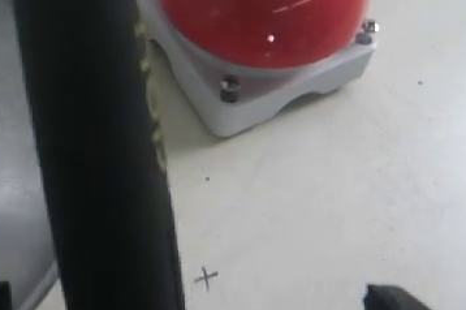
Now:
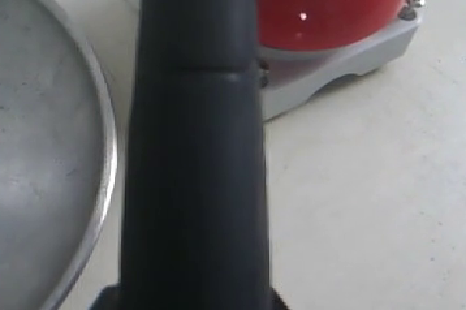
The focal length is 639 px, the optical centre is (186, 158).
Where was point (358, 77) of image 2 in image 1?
[321, 96]
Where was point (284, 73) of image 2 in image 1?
[254, 90]
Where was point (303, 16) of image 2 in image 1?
[271, 38]
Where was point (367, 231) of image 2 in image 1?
[327, 233]
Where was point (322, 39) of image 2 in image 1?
[287, 59]
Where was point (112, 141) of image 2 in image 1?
hidden
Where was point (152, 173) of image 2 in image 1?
moved
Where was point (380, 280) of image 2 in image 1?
[338, 277]
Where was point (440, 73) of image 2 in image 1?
[395, 94]
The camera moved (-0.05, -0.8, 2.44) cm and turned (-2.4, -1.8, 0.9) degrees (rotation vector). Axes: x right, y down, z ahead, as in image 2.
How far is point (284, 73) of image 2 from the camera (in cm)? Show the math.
Same point in image 1: (254, 90)
Lens distortion: small
Without the rotation = (254, 90) rotated by (2.4, 1.8, -0.9) degrees = (274, 61)
Parallax in y = 61 - 73 = -12 px
Pixels from centre = 61 - 158 = -97 px
Depth = (focal length · move down - pixels from centre · move ahead) / parallax = (639 · (-0.8) - (-97) · 2.44) / (-12) = (-511.2 - (-236.68)) / (-12) = -274.52 / (-12) = 22.9 cm
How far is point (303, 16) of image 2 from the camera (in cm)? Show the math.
Same point in image 1: (271, 38)
Lens distortion: small
Without the rotation = (271, 38) rotated by (2.4, 1.8, -0.9) degrees = (290, 8)
Parallax in x = 290 - 303 = -13 px
Pixels from centre = 290 - 186 = 104 px
Depth = (focal length · move right - pixels from centre · move ahead) / parallax = (639 · (-0.05) - 104 · 2.44) / (-13) = (-31.95 - 253.76) / (-13) = -285.71 / (-13) = 22.0 cm
